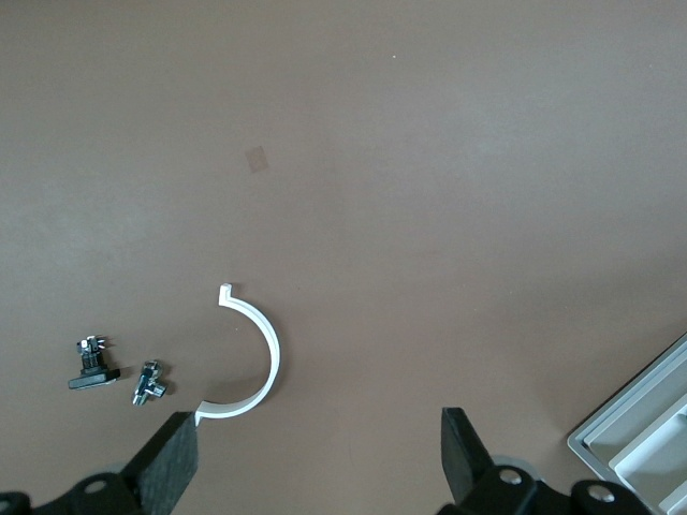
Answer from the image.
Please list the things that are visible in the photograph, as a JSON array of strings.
["black gripper fingers", "white curved piece", "black and silver fitting with a flat base", "smaller dark metallic fitting", "light grey tray with compartments", "brownish-grey surface"]

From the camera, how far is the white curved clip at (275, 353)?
About 543 millimeters.

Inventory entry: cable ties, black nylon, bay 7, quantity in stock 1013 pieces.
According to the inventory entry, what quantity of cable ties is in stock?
The quantity in stock is 1013 pieces.

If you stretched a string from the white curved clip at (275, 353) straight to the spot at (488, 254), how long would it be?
About 308 millimeters.

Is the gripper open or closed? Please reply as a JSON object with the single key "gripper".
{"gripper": "open"}

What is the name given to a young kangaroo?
A joey

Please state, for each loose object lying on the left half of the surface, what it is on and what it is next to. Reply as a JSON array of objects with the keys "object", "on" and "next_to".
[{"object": "black and silver fitting with a flat base", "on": "brownish-grey surface", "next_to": "smaller dark metallic fitting"}, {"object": "smaller dark metallic fitting", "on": "brownish-grey surface", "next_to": "black and silver fitting with a flat base"}, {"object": "white curved piece", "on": "brownish-grey surface", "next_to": "smaller dark metallic fitting"}]

